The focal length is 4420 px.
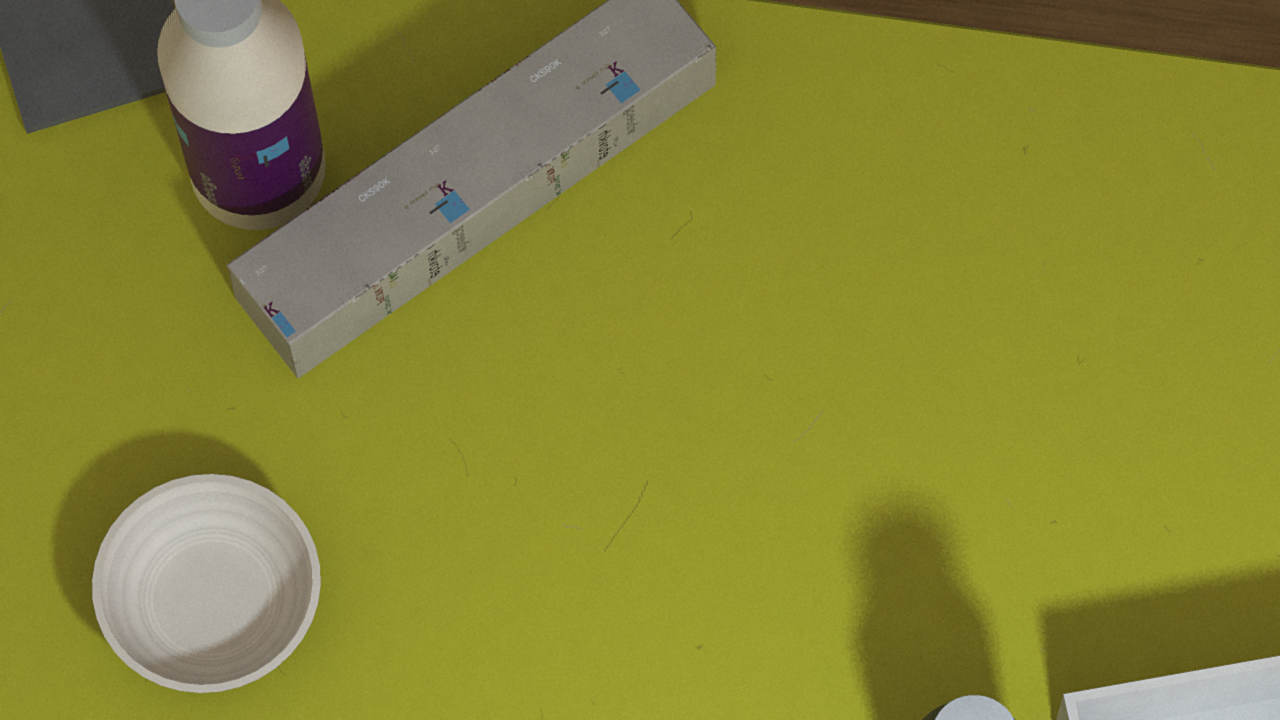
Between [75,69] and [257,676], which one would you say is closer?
[257,676]

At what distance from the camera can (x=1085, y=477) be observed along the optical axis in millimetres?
1660

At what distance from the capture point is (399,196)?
1.660 metres

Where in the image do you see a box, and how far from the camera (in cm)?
(471,176), 166.3 cm

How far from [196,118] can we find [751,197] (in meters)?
0.227

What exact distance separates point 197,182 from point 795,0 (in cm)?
107.2

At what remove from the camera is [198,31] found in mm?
1555

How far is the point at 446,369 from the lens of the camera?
1677 mm

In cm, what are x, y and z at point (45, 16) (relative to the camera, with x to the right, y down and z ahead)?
(-23.2, -13.4, 172.4)

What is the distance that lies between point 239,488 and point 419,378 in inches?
3.35

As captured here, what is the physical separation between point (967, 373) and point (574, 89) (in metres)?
0.184

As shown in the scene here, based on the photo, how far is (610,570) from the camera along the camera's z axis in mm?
1649

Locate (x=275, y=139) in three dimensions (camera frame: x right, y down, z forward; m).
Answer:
(-0.134, -0.081, 1.625)

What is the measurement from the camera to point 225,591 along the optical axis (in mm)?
1643

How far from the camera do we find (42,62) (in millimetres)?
1718

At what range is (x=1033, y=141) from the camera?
170.7cm
